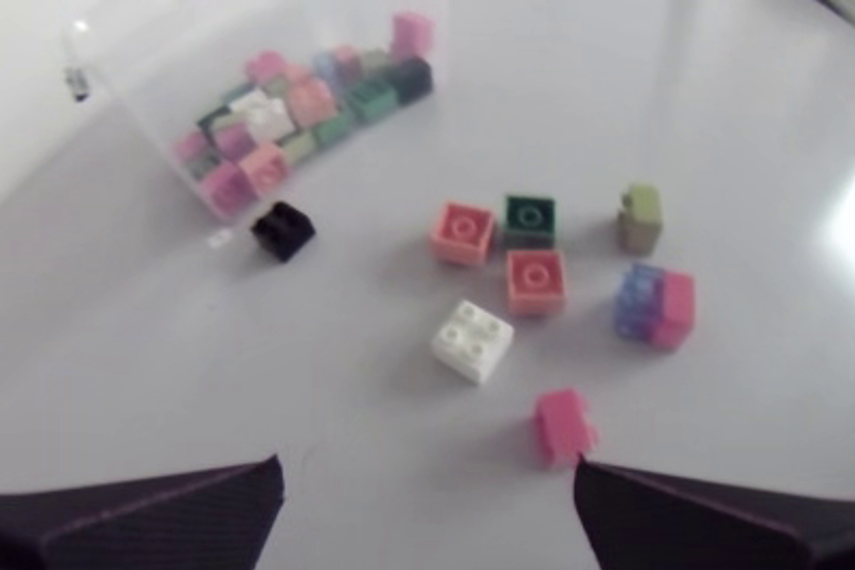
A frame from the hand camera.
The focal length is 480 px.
How far back from the lens is the white brick at pixel (473, 337)? Answer in cm.

25.2 cm.

2 cm wide hole, the white brick at pixel (473, 337) pass or not
Write 1 for yes and 0 for no.

0

Give the 3D distance separating the white brick at pixel (473, 337) and the red brick at pixel (564, 422). Answer in cm.

6.7 cm.

